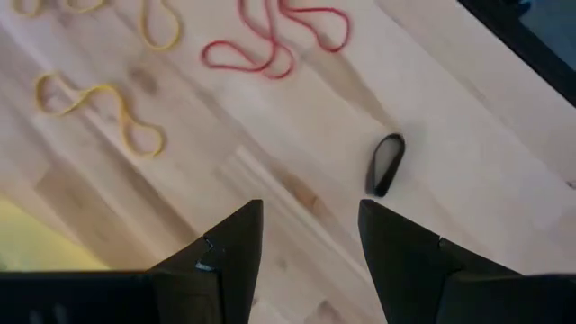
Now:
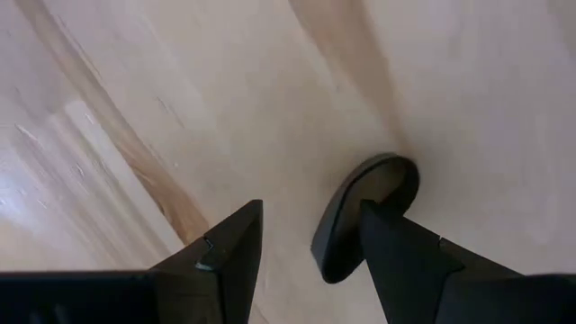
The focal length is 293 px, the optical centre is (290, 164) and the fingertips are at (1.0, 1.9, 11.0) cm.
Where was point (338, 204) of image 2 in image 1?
[371, 161]
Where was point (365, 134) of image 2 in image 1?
[373, 126]
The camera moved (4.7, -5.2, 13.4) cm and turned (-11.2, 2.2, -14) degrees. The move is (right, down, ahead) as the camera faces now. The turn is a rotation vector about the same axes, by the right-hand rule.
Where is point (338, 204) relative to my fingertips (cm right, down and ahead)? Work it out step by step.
Same point in image 1: (371, 161)
Lens distortion: small
With the camera's turn undone = (371, 161) rotated by (11.2, -2.2, 14) degrees = (365, 122)
Shift in y = 122 - 204 = -82 px
Pixels from centre = 122 - 164 = -42 px
Depth = (focal length × move down - pixels from centre × move ahead) / shift = (293 × (-5.2) - (-42) × 13.4) / (-82) = (-1523.6 - (-562.8)) / (-82) = -960.8 / (-82) = 11.7 cm
Right of the camera = (x - centre x) × depth / focal length = (338 - 290) × 11.7 / 293 = 1.9 cm
Down from the camera = (y - centre y) × depth / focal length = (204 - 164) × 11.7 / 293 = 1.6 cm
Offset = (right, down, depth) - fingertips = (1.9, 1.6, 11.7) - (1.0, 1.9, 11.0) = (0.9, -0.3, 0.7) cm
Between the fingers? maybe
